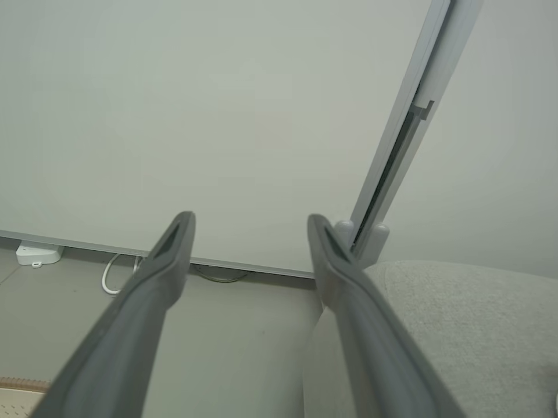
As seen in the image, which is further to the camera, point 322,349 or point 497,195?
point 497,195

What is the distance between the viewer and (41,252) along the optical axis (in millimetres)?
630

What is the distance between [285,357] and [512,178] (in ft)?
1.89

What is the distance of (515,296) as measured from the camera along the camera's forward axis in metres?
0.32

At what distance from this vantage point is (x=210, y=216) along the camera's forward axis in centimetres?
60.2

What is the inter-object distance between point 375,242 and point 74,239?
0.69m

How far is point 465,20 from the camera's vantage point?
17.30 inches

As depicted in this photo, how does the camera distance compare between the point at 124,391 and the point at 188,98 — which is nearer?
the point at 124,391

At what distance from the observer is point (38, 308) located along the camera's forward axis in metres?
0.54

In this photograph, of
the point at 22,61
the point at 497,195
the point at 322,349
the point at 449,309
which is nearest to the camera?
the point at 449,309

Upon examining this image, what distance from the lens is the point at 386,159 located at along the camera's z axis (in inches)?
21.91

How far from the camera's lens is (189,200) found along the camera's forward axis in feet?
1.90

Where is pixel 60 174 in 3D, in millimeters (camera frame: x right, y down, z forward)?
(-445, -70, 531)

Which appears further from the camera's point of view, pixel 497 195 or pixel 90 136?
pixel 497 195

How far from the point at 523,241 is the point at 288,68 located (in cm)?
65.0

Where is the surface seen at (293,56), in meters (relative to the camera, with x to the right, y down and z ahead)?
(0.022, -0.244, 0.452)

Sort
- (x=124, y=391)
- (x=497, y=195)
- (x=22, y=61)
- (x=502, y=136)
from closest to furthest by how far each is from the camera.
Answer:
(x=124, y=391)
(x=22, y=61)
(x=502, y=136)
(x=497, y=195)

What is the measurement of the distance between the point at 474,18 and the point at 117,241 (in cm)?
78.8

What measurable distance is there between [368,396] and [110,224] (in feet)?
2.20

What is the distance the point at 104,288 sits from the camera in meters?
0.62

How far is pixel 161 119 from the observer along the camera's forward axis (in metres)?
0.49

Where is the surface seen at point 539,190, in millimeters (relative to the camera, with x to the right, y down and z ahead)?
(524, -37, 598)

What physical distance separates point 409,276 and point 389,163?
0.941 ft
